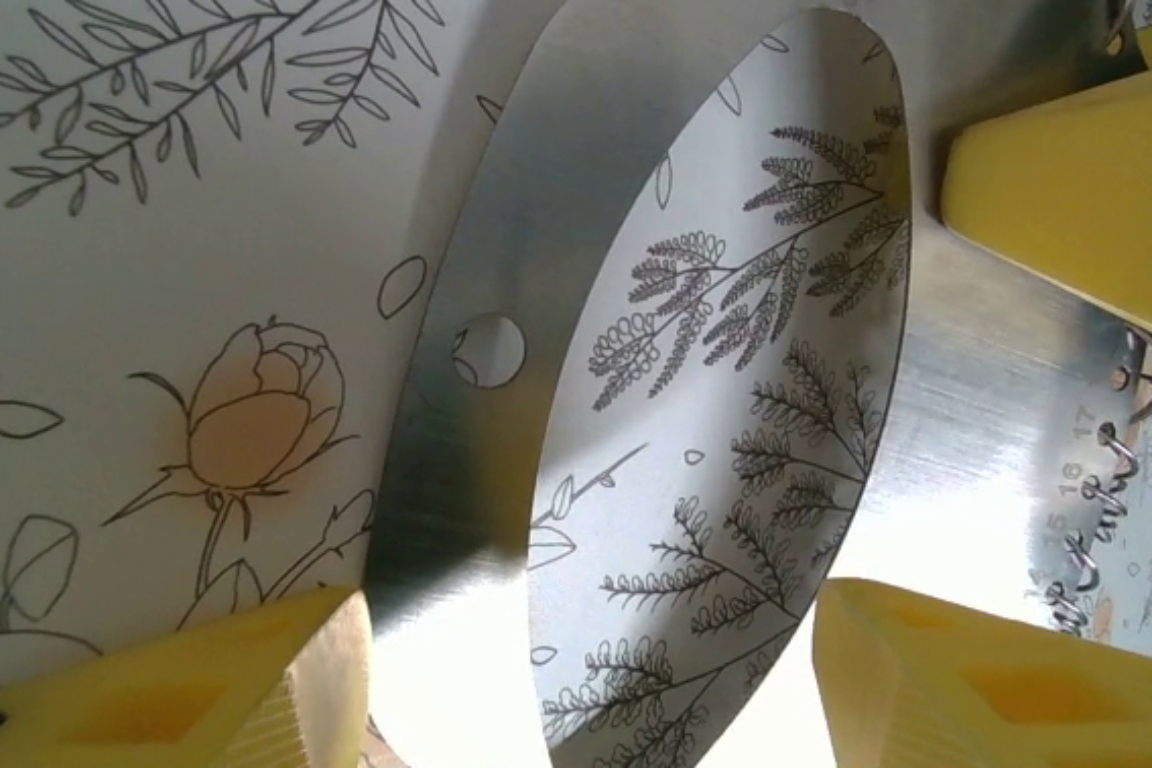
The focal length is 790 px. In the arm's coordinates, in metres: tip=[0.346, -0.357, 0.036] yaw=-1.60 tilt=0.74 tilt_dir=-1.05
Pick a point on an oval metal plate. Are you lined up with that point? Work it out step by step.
Oval metal plate: at (460, 389)
Going straight down, the gripper lands at: (512, 570)
Error right in the picture ≈ -0.007 m
Error up in the picture ≈ 0.026 m
Picture right, in the arm's axes = (cos(yaw), sin(yaw)) = (cos(-1.60), sin(-1.60)) = (-0.029, -1.000)
Picture up, in the arm's axes = (-sin(yaw), cos(yaw)) = (1.000, -0.029)
Move = error right × picture right + error up × picture up = -0.007 × (-0.029, -1.000) + 0.026 × (1.000, -0.029) = (0.026, 0.006) m
New position = tip + move = (0.346, -0.357) + (0.026, 0.006) = (0.372, -0.351) m
Length of the move = √(0.026² + 0.006²) = 0.027 m
Lined up (within 0.02 m)? 0.027 ≥ 0.02, so no
